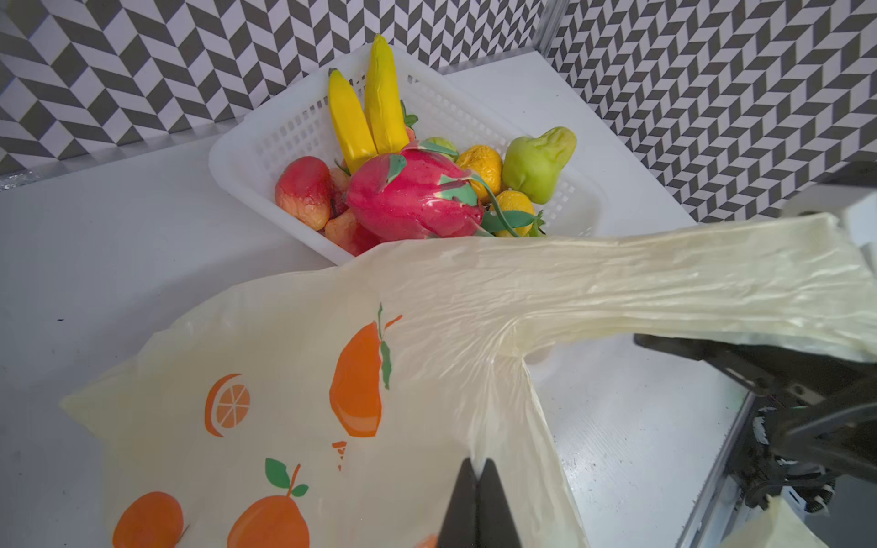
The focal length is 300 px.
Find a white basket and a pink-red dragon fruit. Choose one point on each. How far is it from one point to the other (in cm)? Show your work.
White basket: at (287, 130), depth ~ 30.2 cm
Pink-red dragon fruit: at (412, 198), depth ~ 26.3 cm
Difference in the image plane ~ 15.2 cm
Depth difference = 30.2 - 26.3 = 3.9 cm
Total distance = sqrt(difference in the image plane**2 + depth difference**2) = sqrt(15.2**2 + 3.9**2) = 15.7 cm
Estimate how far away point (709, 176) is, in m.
0.60
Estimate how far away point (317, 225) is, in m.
0.31
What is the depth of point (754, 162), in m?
0.55
